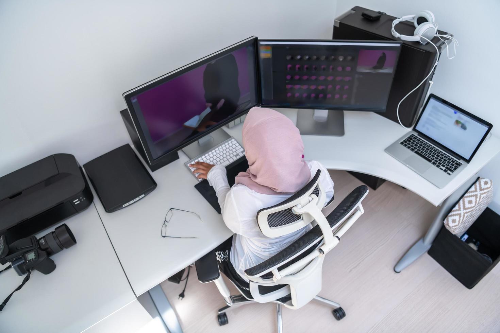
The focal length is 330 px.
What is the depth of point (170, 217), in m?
1.41
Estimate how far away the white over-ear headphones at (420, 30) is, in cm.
147.0
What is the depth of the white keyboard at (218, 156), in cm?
161.1
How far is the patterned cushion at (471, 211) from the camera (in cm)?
167.4
